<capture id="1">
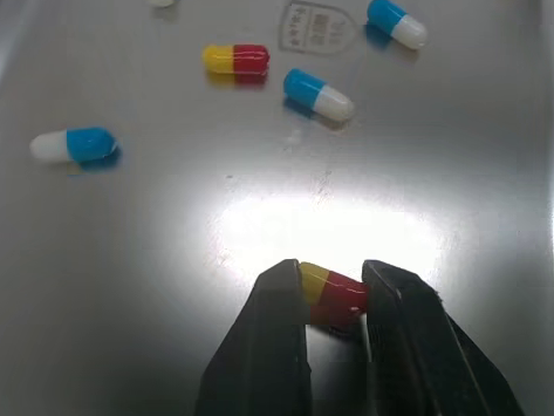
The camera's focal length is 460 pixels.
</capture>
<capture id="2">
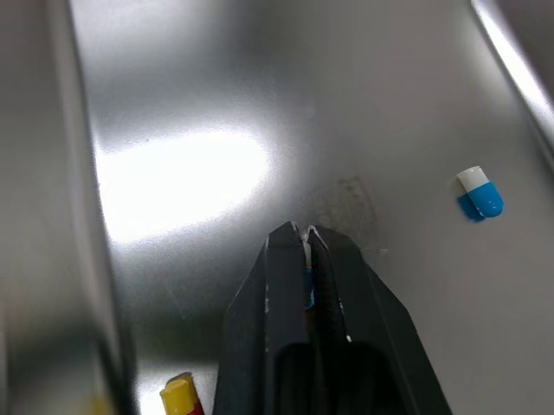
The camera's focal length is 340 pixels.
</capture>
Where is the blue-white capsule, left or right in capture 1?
Left.
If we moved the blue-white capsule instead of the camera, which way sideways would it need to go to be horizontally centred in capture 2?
Left.
